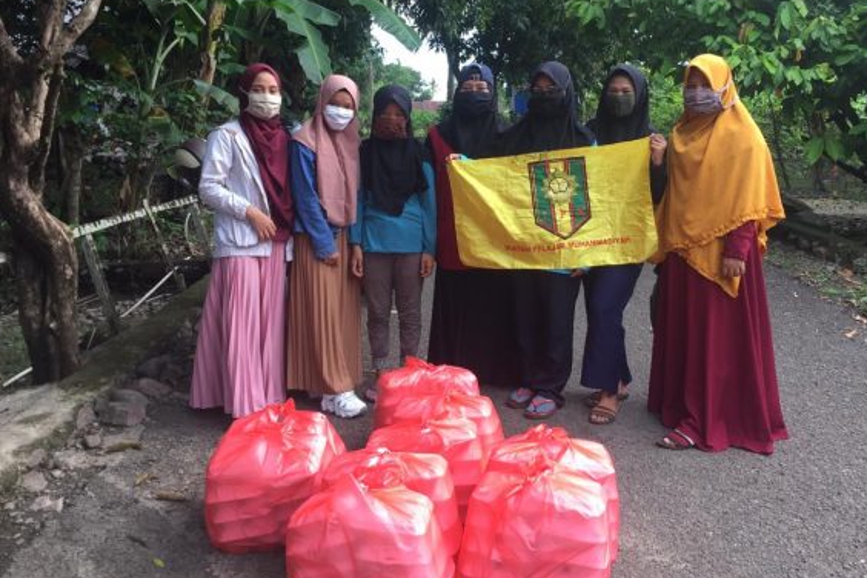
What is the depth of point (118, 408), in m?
3.416
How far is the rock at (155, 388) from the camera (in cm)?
375.4
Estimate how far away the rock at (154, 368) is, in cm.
395.3
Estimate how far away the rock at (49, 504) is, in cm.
272.7
